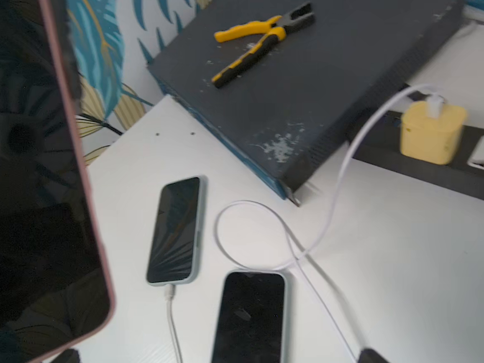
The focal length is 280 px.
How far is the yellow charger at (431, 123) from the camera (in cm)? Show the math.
Real size ≈ 5.7 cm
Opposite edges: (420, 160), (440, 96)
Apparent size = √((440 - 420)² + (160 - 96)²) = 67 px
Distance = focal length × real size / apparent size = 280 × 5.7 / 67 = 23.8 cm
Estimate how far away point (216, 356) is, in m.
0.284
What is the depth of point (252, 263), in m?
0.328
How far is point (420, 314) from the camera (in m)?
0.238
